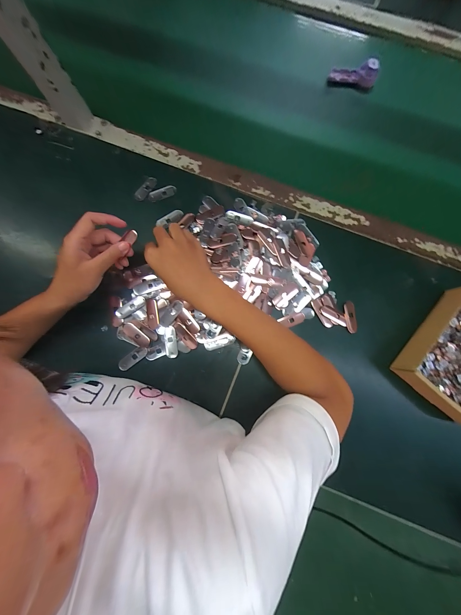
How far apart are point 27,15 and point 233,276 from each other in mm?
426

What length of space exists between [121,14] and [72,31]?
0.500 ft

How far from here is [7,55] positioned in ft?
1.50

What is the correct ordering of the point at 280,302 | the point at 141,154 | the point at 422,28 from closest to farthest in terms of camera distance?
the point at 280,302 → the point at 141,154 → the point at 422,28

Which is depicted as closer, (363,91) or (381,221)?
(381,221)

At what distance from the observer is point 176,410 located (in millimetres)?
277

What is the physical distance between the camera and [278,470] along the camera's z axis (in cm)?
18.5

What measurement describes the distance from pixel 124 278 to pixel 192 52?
51.8cm

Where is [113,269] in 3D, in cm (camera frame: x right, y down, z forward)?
(-19.2, -6.2, 36.7)

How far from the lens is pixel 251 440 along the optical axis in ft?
0.73

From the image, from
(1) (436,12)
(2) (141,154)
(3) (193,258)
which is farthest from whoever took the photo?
(1) (436,12)

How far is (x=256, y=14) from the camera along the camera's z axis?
509 mm

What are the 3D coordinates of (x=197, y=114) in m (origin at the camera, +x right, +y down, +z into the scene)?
(-0.065, -0.382, 0.445)

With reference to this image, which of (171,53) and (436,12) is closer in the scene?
(171,53)

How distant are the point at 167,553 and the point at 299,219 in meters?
0.42

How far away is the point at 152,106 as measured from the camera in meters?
0.46

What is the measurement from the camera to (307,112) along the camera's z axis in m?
0.47

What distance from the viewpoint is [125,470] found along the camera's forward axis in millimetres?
181

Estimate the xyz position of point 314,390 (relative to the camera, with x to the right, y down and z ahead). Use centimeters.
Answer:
(10.2, 10.1, 27.4)

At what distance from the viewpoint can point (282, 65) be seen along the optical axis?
0.53 m

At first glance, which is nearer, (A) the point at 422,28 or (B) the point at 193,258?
(B) the point at 193,258

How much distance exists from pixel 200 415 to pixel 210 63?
28.44 inches

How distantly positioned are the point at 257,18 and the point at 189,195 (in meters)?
0.50
